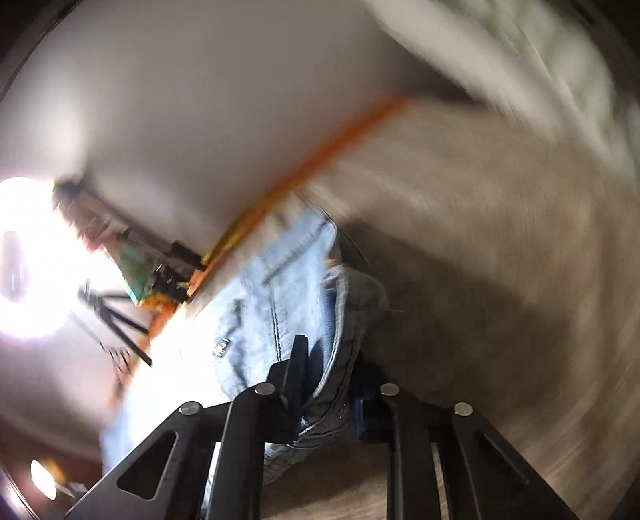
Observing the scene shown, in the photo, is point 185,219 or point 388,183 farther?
point 185,219

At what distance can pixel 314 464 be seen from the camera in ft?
0.425

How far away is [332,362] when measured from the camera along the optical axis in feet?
0.305

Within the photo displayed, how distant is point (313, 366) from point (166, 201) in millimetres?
362

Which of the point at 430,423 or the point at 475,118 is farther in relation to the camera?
the point at 475,118

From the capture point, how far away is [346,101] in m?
0.331

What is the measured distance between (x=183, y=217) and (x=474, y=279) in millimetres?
405

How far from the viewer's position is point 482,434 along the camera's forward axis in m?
0.048

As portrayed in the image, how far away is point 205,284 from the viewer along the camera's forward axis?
350mm

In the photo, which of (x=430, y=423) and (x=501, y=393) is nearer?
(x=430, y=423)

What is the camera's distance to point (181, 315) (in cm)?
34.4

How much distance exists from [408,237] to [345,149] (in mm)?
212

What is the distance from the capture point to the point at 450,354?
0.132 meters

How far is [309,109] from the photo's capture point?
0.325m

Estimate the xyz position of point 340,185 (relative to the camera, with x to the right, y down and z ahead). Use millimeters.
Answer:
(26, -94, 301)

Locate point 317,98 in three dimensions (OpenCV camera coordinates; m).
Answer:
(-0.005, -0.246, 0.316)

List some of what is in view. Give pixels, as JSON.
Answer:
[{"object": "denim", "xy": [279, 288]}]

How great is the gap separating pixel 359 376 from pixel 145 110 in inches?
15.35
